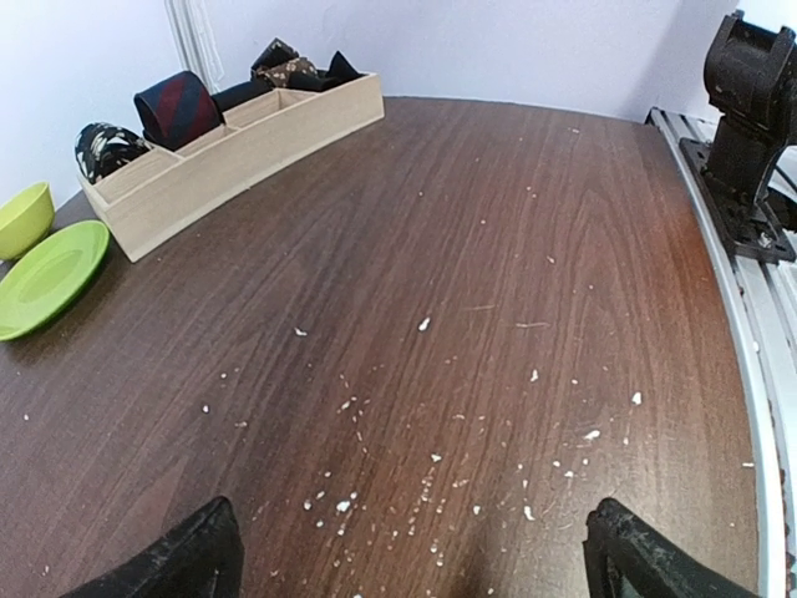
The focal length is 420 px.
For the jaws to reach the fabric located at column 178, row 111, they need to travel twenty-three centimetres left, thirteen centimetres up and thirty-two centimetres forward.
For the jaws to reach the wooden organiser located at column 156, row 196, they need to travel twenty-one centimetres left, five centimetres up and twenty-three centimetres forward.
